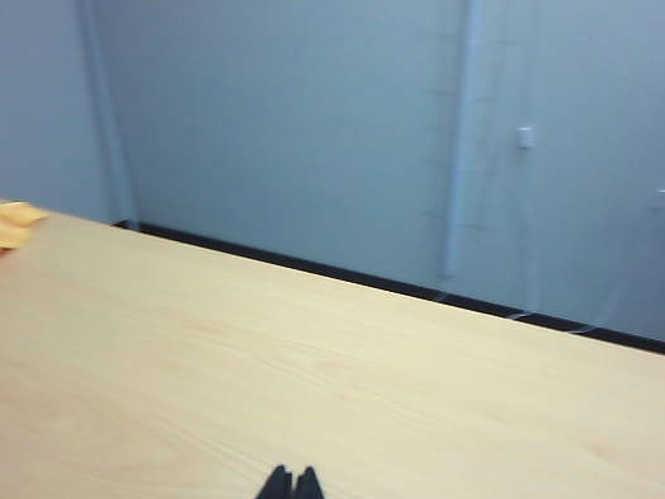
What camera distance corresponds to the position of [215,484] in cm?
51.8

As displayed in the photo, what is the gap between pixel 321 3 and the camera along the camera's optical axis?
1972mm

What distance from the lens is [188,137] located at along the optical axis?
251.2 centimetres

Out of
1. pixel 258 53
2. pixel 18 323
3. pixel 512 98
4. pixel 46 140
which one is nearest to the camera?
pixel 18 323

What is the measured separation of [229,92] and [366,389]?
6.214 ft

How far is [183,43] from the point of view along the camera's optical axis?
91.17 inches

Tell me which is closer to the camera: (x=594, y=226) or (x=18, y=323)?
(x=18, y=323)

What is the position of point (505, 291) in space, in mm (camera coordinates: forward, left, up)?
(2075, -630, -152)

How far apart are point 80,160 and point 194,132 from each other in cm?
55.6

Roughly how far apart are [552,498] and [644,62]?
146.4 cm

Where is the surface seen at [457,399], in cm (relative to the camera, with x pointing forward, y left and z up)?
(60.9, -13.4, -16.0)

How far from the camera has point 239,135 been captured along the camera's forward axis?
2369mm

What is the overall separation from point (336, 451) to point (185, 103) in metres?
2.138

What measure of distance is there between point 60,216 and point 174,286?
0.391m

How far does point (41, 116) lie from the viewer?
2.409 meters

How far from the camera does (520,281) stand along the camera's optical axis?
79.77 inches

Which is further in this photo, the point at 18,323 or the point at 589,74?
the point at 589,74

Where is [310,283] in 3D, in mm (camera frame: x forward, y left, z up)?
(843, 32, -50)

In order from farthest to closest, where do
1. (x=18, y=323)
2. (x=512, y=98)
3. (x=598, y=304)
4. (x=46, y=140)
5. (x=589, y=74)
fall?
1. (x=46, y=140)
2. (x=598, y=304)
3. (x=512, y=98)
4. (x=589, y=74)
5. (x=18, y=323)

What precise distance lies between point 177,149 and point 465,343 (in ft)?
6.974

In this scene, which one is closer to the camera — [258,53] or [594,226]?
[594,226]

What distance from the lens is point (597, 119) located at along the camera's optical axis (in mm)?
1690

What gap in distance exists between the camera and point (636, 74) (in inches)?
62.89
